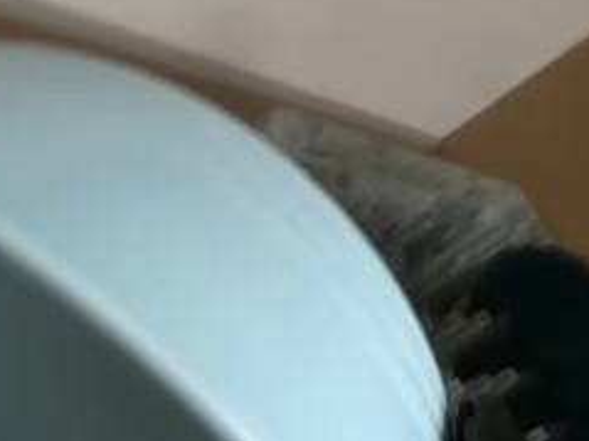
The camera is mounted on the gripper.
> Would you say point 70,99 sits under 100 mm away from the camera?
Yes.
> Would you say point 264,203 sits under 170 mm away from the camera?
Yes.
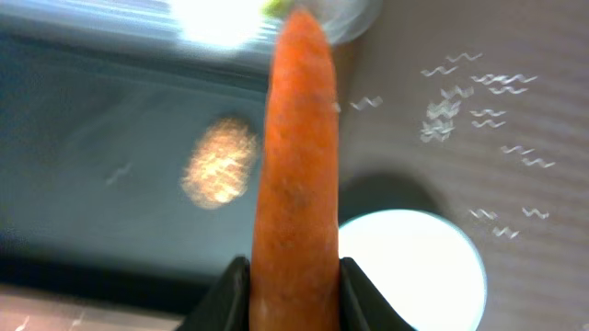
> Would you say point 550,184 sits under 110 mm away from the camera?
No.
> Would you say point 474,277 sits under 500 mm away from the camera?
Yes.
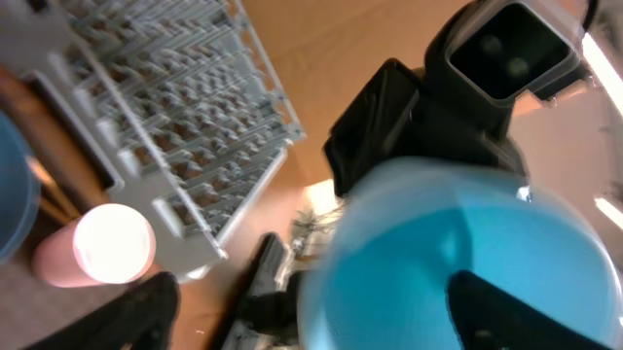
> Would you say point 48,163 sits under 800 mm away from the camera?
Yes.
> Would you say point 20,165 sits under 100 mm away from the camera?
No.
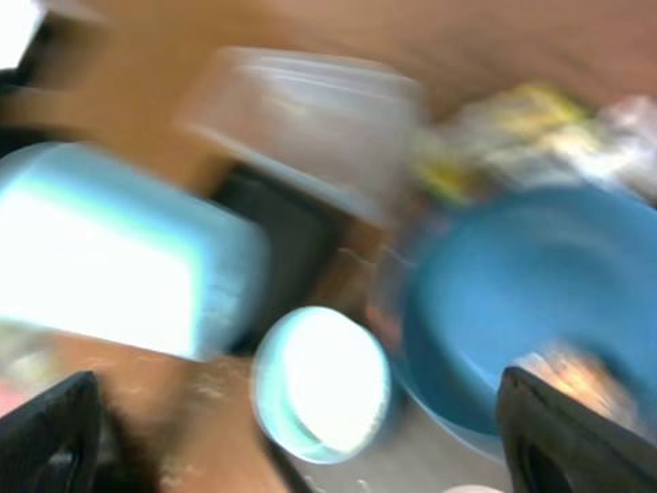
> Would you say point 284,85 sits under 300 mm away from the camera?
No.
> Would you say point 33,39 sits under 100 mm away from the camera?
No.
